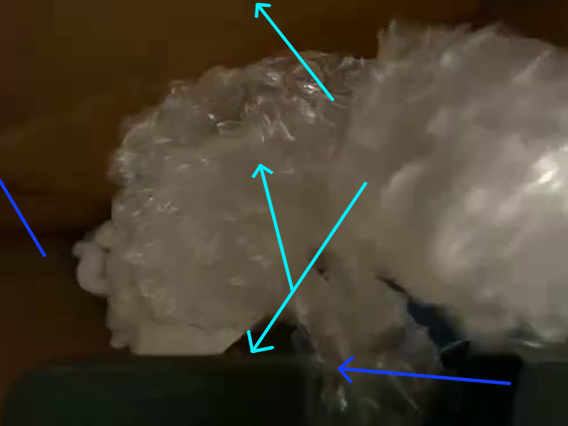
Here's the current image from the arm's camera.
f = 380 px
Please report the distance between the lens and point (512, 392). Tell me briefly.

Point (512, 392) is at a depth of 3.3cm.

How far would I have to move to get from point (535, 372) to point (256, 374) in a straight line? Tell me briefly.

Point (535, 372) and point (256, 374) are 2.5cm apart.

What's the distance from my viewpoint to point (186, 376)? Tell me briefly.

The depth of point (186, 376) is 3.5cm.

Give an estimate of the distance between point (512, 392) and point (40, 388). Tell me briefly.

As the crow flies, point (512, 392) to point (40, 388) is 4.3cm.

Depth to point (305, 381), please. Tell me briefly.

Point (305, 381) has a depth from the camera of 3.4cm.

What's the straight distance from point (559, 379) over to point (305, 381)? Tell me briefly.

The direct distance between point (559, 379) and point (305, 381) works out to 2.3cm.

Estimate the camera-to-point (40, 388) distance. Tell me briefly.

Relative to the camera, point (40, 388) sits at a depth of 3.6cm.

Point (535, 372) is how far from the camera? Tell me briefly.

From where the picture was taken, point (535, 372) is about 3.3cm away.

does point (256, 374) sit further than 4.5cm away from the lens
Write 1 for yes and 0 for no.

0

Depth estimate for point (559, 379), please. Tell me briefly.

The range from the camera to point (559, 379) is 3.2cm.

